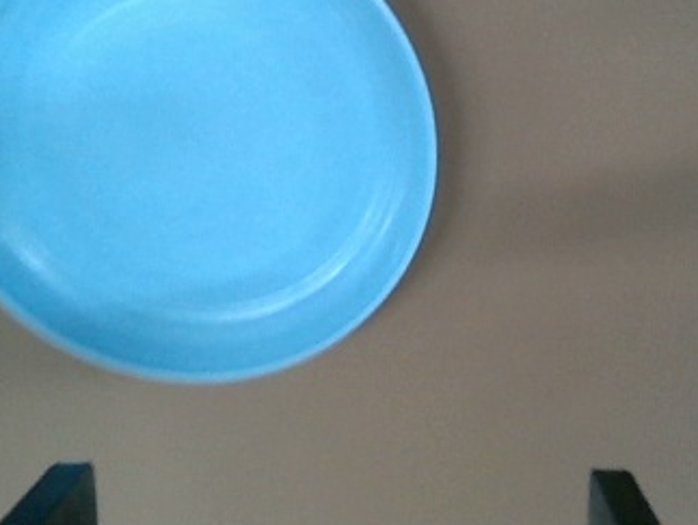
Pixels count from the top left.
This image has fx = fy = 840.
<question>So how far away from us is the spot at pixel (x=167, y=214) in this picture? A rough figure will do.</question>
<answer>35 cm</answer>
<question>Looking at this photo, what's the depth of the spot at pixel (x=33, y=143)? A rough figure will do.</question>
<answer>34 cm</answer>
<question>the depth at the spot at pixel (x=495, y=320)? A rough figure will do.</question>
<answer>37 cm</answer>
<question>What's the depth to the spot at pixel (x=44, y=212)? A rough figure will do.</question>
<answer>35 cm</answer>
